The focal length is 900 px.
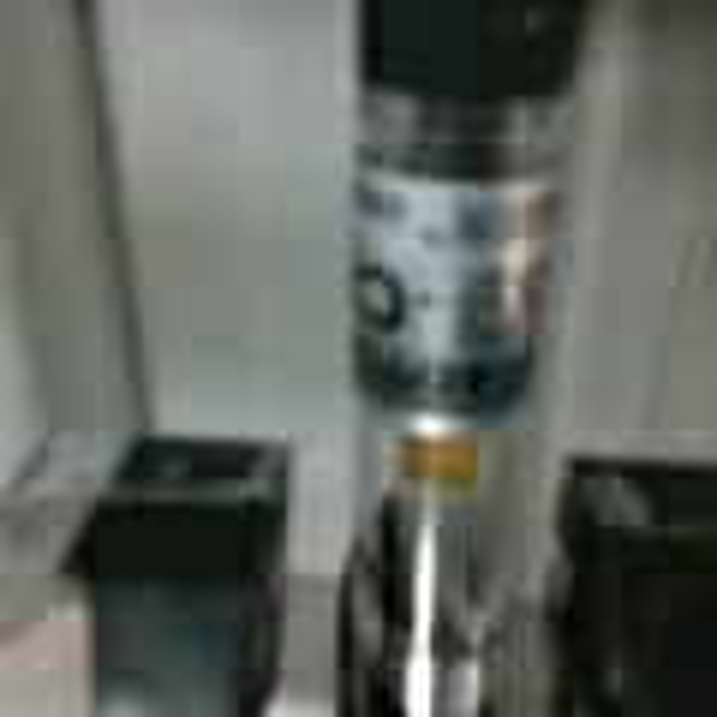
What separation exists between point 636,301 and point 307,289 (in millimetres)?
29

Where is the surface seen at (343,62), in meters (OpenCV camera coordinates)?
(-0.004, -0.026, 0.073)

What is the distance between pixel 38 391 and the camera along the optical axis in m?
0.074

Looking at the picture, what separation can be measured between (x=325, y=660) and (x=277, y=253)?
0.138 ft

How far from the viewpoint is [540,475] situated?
0.294ft

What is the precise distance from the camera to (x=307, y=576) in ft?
0.335

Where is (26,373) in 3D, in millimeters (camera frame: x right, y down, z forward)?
(-29, -1, 72)

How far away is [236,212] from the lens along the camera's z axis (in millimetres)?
81

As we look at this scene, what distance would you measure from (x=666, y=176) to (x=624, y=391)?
2.0 cm

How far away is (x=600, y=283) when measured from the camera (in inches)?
3.09

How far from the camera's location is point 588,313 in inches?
3.15

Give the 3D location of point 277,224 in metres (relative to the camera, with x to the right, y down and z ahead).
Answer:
(-0.010, -0.015, 0.081)

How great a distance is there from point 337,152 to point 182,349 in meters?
0.026

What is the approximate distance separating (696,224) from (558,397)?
2.0 centimetres

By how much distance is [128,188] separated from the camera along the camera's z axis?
8.2 centimetres

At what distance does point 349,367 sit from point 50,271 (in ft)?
0.091

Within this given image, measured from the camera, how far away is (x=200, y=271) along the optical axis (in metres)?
0.084

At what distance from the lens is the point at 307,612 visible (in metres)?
0.099
